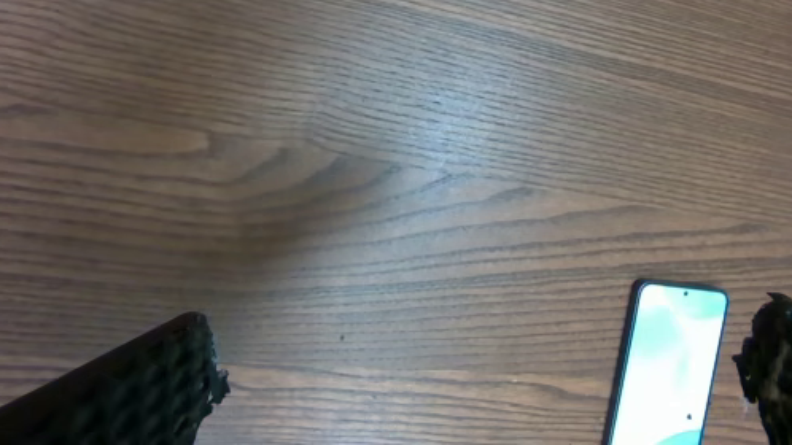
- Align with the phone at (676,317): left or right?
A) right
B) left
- A
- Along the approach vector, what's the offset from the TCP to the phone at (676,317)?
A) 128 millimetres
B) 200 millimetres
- B
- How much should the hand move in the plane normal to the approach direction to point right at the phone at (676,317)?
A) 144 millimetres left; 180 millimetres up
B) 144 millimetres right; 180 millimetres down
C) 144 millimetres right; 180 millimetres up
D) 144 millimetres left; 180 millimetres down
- B
